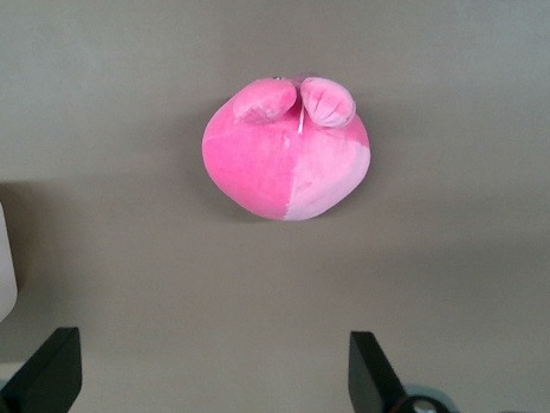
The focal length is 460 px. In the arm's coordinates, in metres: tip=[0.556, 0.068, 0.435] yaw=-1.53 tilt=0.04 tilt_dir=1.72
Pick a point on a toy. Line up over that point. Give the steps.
Toy: at (286, 149)
Where the gripper would land: (249, 194)
Offset right in the image ~ 0.039 m
Offset up in the image ~ 0.050 m
Image right, in the arm's axes = (cos(yaw), sin(yaw)) = (cos(-1.53), sin(-1.53)) = (0.041, -0.999)
Image up, in the arm's axes = (-sin(yaw), cos(yaw)) = (0.999, 0.041)
Move = offset right * image right + offset up * image up = 0.039 * (0.041, -0.999) + 0.050 * (0.999, 0.041) = (0.052, -0.037) m
New position = tip + move = (0.556, 0.068) + (0.052, -0.037) = (0.608, 0.031) m
Distance to move = sqrt(0.052**2 + (-0.037)**2) = 0.064 m
Already lined up (within 0.02 m)? 0.064 >= 0.02, so no
